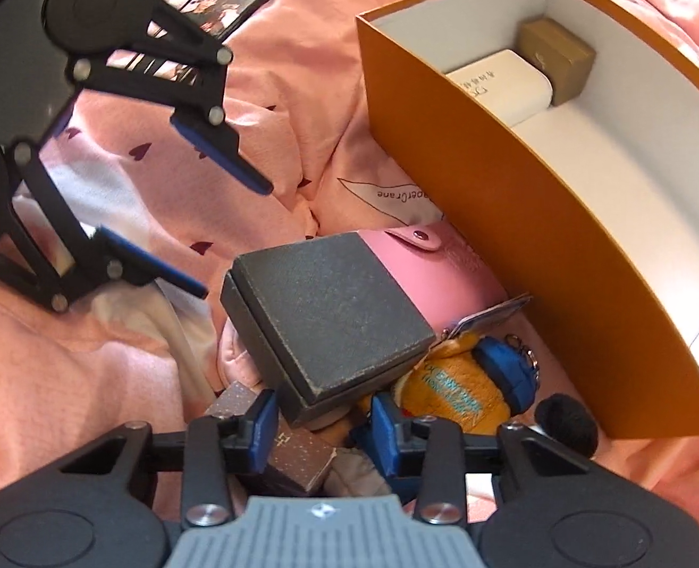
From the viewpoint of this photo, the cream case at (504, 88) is 0.276 meters away.
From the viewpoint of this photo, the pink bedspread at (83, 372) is 0.103 meters away.
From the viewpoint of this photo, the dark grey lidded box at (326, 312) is 0.162 meters away.
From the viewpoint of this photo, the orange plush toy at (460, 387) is 0.187 meters away.
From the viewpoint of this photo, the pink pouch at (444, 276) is 0.228 meters away.
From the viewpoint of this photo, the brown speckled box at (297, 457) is 0.160 meters away.
